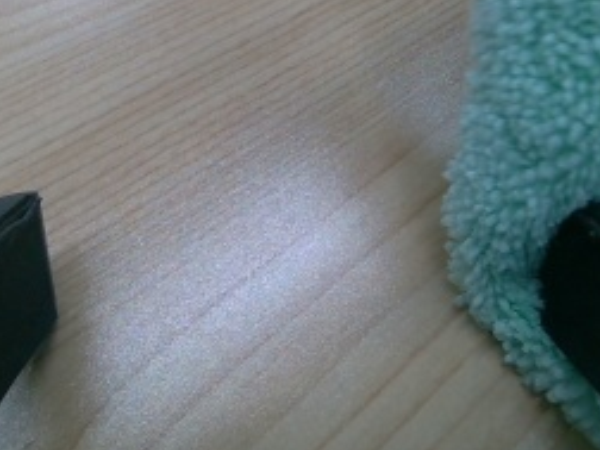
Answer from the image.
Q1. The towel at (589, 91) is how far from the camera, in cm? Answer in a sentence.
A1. The estimated depth of the towel at (589, 91) from the camera is 7.9 centimeters.

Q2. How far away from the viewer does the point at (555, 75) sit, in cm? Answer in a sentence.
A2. The distance from the camera to the point at (555, 75) is 8.0 centimeters.

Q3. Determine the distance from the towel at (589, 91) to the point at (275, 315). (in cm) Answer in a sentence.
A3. The distance from the towel at (589, 91) to the point at (275, 315) is 6.2 centimeters.

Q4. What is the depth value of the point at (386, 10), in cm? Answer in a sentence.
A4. Looking through the camera, the point at (386, 10) is about 13.1 centimeters away.

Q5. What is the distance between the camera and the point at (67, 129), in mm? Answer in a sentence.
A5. The distance from the camera to the point at (67, 129) is 108 millimeters.

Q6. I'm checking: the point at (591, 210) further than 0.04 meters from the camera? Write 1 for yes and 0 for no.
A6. 1

